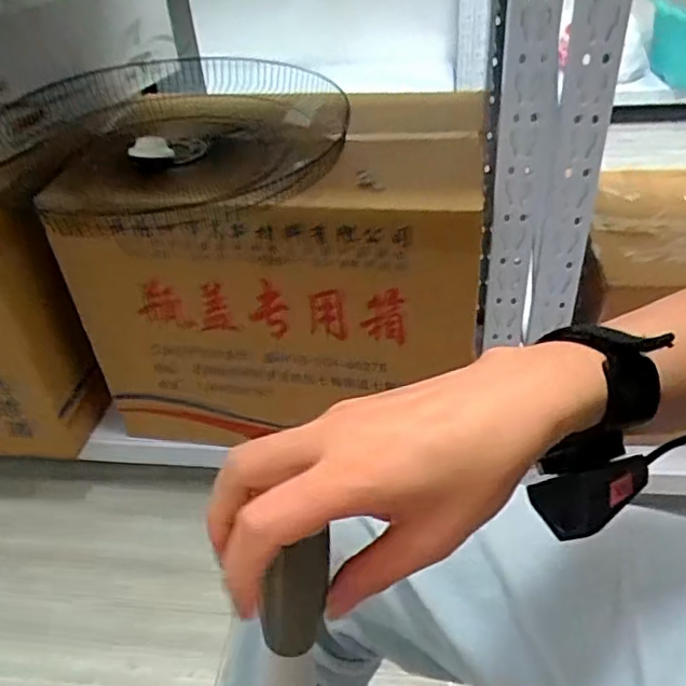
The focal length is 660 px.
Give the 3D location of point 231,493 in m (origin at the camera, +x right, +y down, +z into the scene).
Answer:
(-0.047, 0.063, 0.277)

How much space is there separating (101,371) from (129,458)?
8.38 inches

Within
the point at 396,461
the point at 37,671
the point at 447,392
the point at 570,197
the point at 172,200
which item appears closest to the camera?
the point at 396,461

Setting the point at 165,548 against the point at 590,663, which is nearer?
the point at 590,663

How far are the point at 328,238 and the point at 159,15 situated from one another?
75.7 cm

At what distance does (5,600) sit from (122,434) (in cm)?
34.1

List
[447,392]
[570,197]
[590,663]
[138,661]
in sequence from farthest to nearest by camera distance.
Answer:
1. [138,661]
2. [570,197]
3. [590,663]
4. [447,392]

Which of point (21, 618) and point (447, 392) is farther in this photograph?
point (21, 618)

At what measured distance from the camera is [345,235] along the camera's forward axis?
848 mm

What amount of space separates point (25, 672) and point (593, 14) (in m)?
1.289

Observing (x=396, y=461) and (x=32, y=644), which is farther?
(x=32, y=644)

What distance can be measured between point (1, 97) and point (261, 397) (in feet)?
2.153

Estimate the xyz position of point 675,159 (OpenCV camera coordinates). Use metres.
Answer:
(1.163, -0.643, 2.323)

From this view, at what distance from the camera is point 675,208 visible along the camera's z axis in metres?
1.082

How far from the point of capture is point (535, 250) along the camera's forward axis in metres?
0.818

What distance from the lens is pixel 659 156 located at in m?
2.316

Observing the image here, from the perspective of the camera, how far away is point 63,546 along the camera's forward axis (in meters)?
1.286

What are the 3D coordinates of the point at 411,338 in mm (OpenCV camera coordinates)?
(104, -7, 1008)

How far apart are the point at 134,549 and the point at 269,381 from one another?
42.8 centimetres

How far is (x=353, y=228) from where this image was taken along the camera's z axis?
836 mm

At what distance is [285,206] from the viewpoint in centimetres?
84.4

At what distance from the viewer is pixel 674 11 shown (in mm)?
2088

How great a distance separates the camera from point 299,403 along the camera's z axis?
1.115 metres
